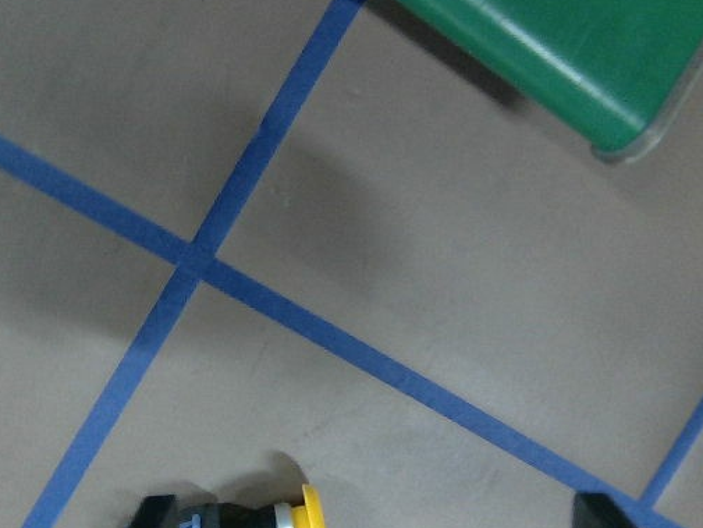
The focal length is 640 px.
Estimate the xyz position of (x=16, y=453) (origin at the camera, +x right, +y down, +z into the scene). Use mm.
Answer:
(-123, 69, 230)

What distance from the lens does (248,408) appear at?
0.824 feet

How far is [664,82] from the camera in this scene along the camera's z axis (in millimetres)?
192

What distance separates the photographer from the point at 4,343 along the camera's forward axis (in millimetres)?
224

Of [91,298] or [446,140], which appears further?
[446,140]

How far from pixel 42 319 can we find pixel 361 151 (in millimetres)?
132

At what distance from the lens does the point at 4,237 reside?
21.9 cm

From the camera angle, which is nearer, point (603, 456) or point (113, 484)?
point (113, 484)

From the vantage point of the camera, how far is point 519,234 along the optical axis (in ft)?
0.881

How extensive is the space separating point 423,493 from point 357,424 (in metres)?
0.046

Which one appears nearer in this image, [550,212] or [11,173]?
[11,173]

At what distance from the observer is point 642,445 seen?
301mm

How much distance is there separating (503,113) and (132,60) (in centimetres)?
14.1

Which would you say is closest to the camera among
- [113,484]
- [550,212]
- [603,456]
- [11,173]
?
[11,173]

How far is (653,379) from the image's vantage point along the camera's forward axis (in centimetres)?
29.7

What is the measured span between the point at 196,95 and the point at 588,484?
0.783 ft

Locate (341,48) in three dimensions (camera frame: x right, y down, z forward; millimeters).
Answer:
(-4, -79, 238)

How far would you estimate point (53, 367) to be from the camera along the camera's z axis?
230mm

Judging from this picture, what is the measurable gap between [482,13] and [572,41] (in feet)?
0.091

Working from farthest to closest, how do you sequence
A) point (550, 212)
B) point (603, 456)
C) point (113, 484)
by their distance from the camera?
point (603, 456), point (550, 212), point (113, 484)

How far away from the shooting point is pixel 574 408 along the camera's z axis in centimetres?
28.9

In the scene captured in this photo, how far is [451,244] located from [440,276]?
1.4cm

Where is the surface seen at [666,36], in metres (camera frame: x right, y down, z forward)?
(0.091, -0.066, 0.190)
